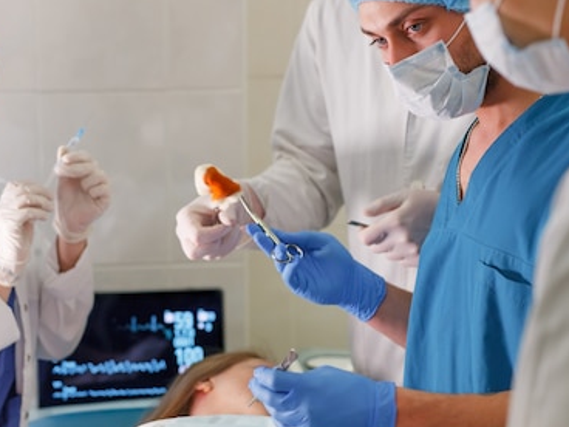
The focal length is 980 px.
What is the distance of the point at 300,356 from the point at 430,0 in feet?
5.31

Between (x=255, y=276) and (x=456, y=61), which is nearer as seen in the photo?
(x=456, y=61)

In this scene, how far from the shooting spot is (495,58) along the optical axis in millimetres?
1162

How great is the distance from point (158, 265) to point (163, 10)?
774mm

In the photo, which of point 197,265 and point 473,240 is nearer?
point 473,240

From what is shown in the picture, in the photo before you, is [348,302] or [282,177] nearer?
[348,302]

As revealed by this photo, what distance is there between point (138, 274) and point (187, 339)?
25 centimetres

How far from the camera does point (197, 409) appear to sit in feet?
8.39

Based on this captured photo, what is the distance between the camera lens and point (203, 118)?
2944 mm

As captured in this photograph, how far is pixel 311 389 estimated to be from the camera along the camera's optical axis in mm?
1660

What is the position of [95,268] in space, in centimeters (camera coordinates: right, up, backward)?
(-58, -17, -298)

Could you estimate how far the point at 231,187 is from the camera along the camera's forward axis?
2240 millimetres

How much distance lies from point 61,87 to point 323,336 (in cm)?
122

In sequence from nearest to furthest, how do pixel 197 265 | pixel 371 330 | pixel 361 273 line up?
pixel 361 273
pixel 371 330
pixel 197 265

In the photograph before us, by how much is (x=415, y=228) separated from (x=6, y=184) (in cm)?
106

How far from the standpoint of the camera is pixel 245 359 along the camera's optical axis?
2.68 metres

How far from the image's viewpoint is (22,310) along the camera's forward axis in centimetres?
252

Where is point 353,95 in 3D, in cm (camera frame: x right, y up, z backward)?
(18, 31, -255)

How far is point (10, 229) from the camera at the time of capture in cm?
226

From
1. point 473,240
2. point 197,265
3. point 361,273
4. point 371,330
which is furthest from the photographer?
point 197,265

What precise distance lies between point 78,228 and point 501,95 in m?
1.26

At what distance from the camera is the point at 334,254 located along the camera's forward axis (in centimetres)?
208

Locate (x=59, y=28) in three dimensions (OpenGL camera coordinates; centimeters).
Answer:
(-66, 54, -285)
